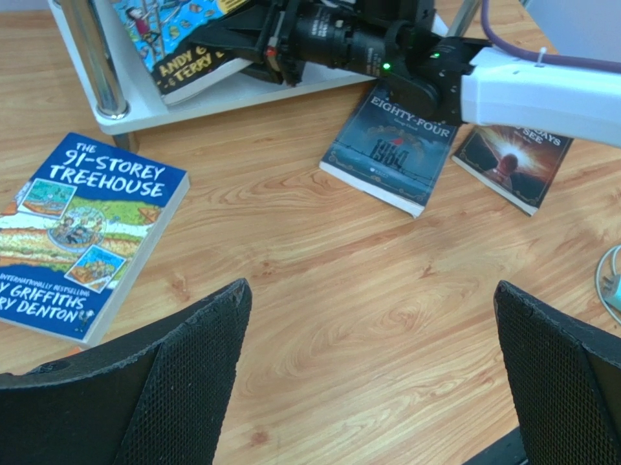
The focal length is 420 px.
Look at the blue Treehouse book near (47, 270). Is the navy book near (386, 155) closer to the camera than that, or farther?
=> Farther
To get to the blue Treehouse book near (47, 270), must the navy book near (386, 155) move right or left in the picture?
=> Left
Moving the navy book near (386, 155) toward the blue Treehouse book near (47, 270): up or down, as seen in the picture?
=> Down
